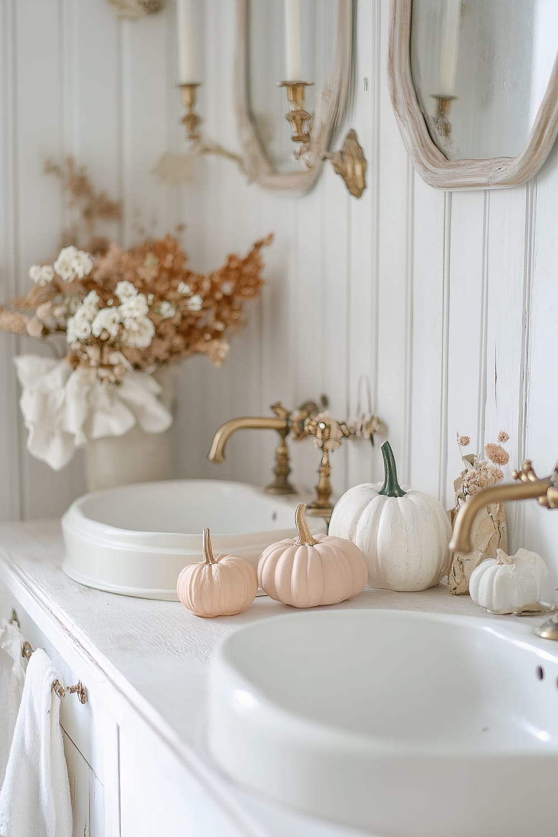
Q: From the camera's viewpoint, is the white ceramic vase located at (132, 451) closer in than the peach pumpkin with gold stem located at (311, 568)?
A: No
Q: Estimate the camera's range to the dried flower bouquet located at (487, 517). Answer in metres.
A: It's 1.61 m away.
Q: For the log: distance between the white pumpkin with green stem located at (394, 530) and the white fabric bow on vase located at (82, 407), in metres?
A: That's roughly 0.62 m.
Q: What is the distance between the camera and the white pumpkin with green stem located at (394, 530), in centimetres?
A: It's about 163 cm away.
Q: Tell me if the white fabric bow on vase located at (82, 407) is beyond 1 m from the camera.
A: Yes
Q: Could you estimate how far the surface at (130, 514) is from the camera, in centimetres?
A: 199 cm from the camera.
